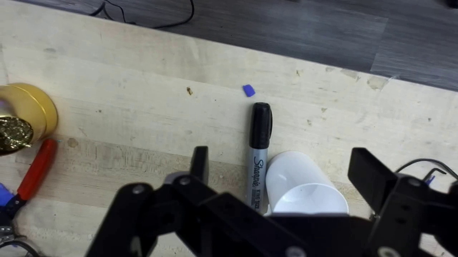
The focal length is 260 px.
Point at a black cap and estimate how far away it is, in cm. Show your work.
Position in the image: (261, 112)
Edge pixels: (259, 148), (263, 102)
Size in pixels = √((263 - 259)² + (148 - 102)²) = 46 px
Physical size ≈ 5.1 cm
Depth = focal length × physical size / size in pixels = 260 × 5.1 / 46 = 28.8 cm
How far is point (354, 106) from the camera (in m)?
0.30
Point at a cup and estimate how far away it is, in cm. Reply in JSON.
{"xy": [302, 193], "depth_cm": 32.2}
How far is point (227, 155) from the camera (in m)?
0.32
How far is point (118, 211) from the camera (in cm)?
9.4
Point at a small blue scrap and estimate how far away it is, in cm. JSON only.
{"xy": [248, 89], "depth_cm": 29.0}
